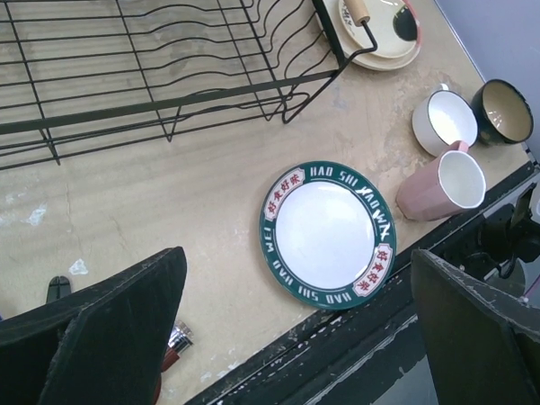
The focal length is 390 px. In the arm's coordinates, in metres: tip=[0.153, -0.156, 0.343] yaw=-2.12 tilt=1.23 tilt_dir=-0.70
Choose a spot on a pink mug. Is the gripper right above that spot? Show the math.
Pink mug: at (441, 191)
Spot straight below the gripper: (192, 309)
Gap right in the image ≈ 0.282 m
Gap up in the image ≈ 0.149 m
Image right, in the arm's axes = (cos(yaw), sin(yaw)) = (cos(-2.12), sin(-2.12)) = (-0.522, -0.853)
Image up, in the arm's axes = (-sin(yaw), cos(yaw)) = (0.853, -0.522)
Move = gap right × image right + gap up × image up = 0.282 × (-0.522, -0.853) + 0.149 × (0.853, -0.522) = (-0.020, -0.318) m
Target = tip + move = (0.153, -0.156) + (-0.020, -0.318) = (0.133, -0.474) m
Distance to move = √((-0.020)² + (-0.318)²) = 0.319 m
Lined up (within 0.02 m)? 0.319 ≥ 0.02, so no
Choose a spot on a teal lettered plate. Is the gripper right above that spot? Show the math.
Teal lettered plate: at (328, 229)
Spot straight below the gripper: (192, 309)
Gap right in the image ≈ 0.167 m
Gap up in the image ≈ 0.112 m
Image right, in the arm's axes = (cos(yaw), sin(yaw)) = (cos(-2.12), sin(-2.12)) = (-0.522, -0.853)
Image up, in the arm's axes = (-sin(yaw), cos(yaw)) = (0.853, -0.522)
Move = gap right × image right + gap up × image up = 0.167 × (-0.522, -0.853) + 0.112 × (0.853, -0.522) = (0.008, -0.201) m
Target = tip + move = (0.153, -0.156) + (0.008, -0.201) = (0.161, -0.357) m
Distance to move = √(0.008² + (-0.201)²) = 0.201 m
Lined up (within 0.02 m)? 0.201 ≥ 0.02, so no
